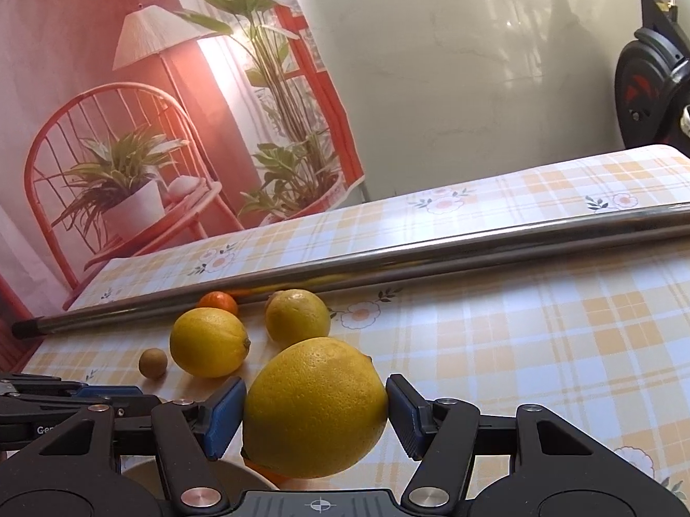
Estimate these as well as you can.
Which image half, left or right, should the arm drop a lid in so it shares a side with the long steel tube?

right

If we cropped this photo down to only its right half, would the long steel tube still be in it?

yes

